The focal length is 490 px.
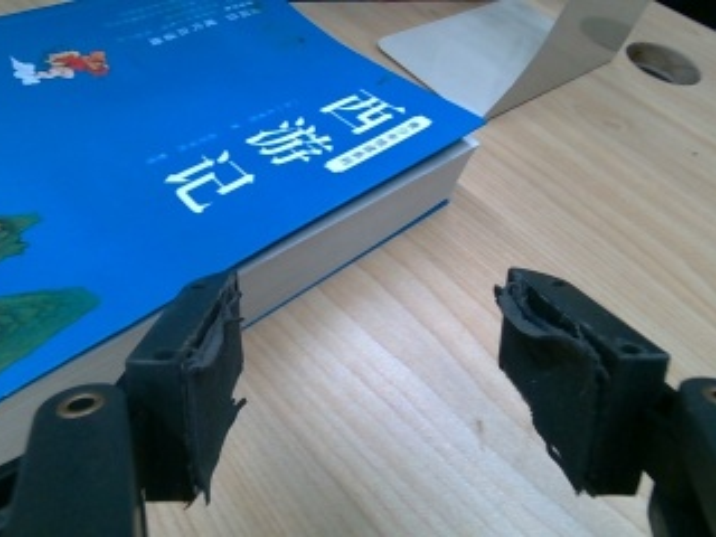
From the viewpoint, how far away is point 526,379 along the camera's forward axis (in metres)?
0.092

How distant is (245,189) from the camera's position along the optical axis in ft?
0.504

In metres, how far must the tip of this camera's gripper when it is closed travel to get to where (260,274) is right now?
0.047

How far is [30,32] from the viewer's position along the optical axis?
190 mm

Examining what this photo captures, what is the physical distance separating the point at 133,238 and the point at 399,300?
0.095 m

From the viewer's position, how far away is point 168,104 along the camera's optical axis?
177mm

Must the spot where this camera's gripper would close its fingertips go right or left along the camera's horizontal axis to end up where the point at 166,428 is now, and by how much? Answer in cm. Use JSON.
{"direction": "left", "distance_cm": 3.0}

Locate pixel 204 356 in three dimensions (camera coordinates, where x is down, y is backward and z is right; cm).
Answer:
(1.4, -7.5, -2.4)

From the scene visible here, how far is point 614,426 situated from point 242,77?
0.580 feet

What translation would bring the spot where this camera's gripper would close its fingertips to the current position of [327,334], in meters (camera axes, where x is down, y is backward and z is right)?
(0.016, -0.057, -0.014)

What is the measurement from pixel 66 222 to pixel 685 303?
0.233 meters

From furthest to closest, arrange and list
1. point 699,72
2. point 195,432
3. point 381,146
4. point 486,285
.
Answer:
point 699,72
point 486,285
point 381,146
point 195,432

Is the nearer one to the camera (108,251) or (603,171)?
(108,251)

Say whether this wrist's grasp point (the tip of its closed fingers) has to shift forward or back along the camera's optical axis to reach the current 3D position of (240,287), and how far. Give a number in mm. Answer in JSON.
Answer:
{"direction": "forward", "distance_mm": 32}

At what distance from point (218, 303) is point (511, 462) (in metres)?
0.114

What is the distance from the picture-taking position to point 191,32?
0.679 feet

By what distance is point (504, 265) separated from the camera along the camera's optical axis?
0.666 ft

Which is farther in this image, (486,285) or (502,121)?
(502,121)

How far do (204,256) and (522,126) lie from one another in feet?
0.638

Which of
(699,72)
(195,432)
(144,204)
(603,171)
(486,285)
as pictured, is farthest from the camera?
(699,72)

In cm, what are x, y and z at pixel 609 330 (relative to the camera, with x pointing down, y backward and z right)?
(0.9, -7.6, 3.8)

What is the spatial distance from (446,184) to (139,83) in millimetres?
126

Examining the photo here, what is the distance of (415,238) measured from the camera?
0.665 ft

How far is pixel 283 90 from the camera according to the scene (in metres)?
0.190

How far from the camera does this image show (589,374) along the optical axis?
0.242 ft

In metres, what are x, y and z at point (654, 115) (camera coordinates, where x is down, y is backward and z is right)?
(-0.089, -0.290, 0.172)

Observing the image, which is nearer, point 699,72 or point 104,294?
point 104,294
